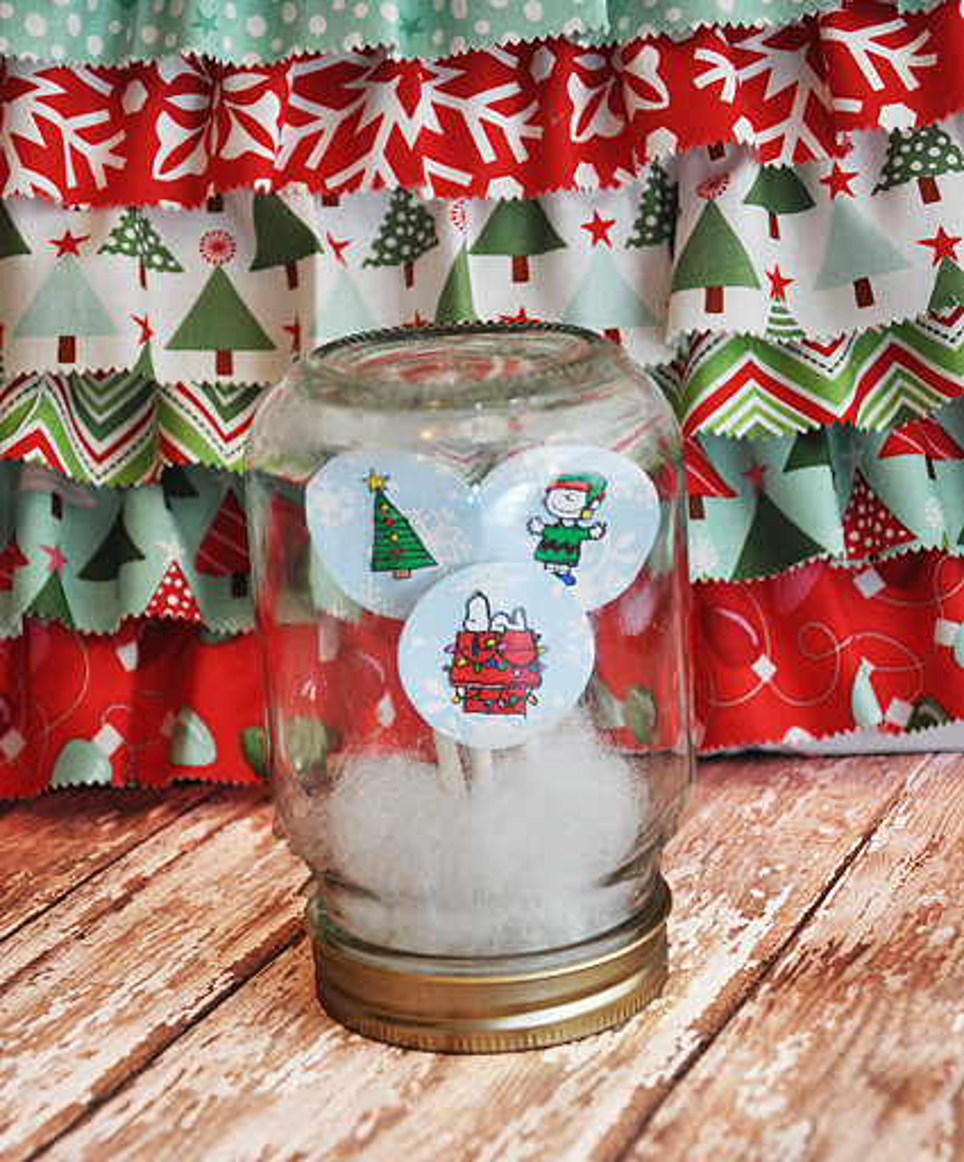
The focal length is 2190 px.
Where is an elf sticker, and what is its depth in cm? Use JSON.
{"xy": [572, 518], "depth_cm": 44.6}
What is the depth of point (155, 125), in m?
0.541
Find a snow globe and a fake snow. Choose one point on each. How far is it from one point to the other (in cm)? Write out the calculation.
Snow globe: pixel (472, 677), depth ≈ 44.3 cm
Fake snow: pixel (486, 847), depth ≈ 44.8 cm
Difference across the image ≈ 3.5 cm
Depth difference = 44.8 - 44.3 = 0.5 cm
Distance = sqrt(difference across the image^2 + depth difference^2) = sqrt(3.5^2 + 0.5^2) = 3.5 cm
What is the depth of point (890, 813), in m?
0.549
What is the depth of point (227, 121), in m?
0.536
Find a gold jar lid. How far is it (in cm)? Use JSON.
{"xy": [493, 986], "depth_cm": 44.6}
